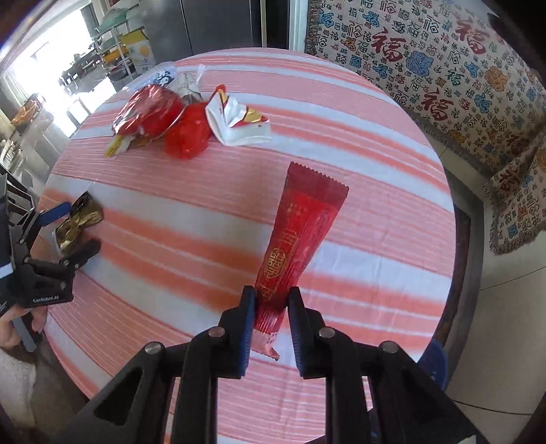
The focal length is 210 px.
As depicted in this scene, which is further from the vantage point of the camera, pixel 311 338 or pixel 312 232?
pixel 312 232

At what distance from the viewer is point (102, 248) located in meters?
0.17

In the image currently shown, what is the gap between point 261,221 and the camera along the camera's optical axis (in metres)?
0.18

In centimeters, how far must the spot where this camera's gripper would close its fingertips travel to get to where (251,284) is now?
3.4

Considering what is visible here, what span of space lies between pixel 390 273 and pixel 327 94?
255 millimetres

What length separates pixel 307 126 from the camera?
0.22 m

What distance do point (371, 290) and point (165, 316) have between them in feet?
0.56

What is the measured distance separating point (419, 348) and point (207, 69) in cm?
50.2

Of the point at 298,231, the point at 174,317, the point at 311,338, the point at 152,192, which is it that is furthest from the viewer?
the point at 152,192

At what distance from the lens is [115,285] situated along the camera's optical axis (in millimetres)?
155

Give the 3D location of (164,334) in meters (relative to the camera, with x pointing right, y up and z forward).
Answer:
(-0.085, -0.080, 0.142)

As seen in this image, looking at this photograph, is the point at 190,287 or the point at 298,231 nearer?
the point at 298,231

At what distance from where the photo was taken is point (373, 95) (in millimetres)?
260

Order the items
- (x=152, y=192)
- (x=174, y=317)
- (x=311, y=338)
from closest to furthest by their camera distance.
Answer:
(x=311, y=338)
(x=174, y=317)
(x=152, y=192)

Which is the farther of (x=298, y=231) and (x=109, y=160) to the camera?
(x=109, y=160)

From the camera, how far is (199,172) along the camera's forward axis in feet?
0.65

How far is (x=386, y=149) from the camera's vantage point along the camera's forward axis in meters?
0.21

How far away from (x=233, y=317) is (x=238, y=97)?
27.8cm

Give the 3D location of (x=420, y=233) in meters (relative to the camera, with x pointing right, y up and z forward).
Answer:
(0.153, 0.001, 0.175)

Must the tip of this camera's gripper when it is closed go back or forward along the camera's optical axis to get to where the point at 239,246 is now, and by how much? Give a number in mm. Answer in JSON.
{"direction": "forward", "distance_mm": 41}

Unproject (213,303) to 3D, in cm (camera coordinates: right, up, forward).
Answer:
(-4.4, -5.3, 15.4)

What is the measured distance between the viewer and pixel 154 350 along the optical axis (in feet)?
0.20

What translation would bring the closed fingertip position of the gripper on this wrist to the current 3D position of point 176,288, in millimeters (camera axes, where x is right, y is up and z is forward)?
(-77, -7, 28)

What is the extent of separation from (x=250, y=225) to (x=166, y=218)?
0.08m

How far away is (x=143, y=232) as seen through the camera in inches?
6.87

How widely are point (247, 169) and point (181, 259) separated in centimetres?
10.4

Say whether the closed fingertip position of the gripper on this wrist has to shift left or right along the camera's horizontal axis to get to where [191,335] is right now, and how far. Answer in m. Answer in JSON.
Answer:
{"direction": "left", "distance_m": 0.062}
